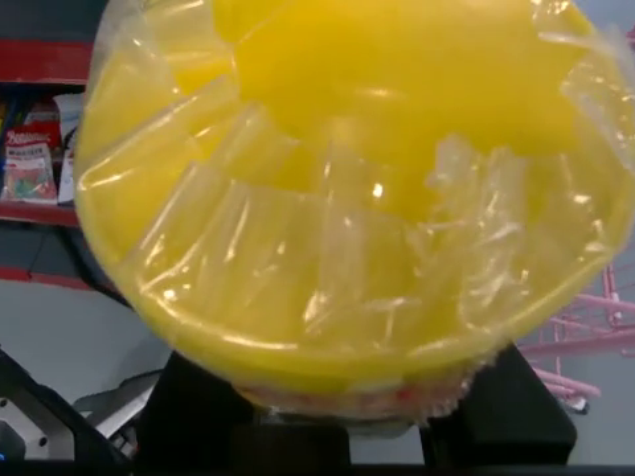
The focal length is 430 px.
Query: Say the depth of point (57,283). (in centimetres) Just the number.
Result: 123.2
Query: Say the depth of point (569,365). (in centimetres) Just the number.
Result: 115.8
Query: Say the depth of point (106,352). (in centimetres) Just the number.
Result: 117.6
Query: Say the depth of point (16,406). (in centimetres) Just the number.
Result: 41.0
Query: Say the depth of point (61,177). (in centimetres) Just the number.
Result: 82.3
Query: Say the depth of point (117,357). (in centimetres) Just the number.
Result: 116.7
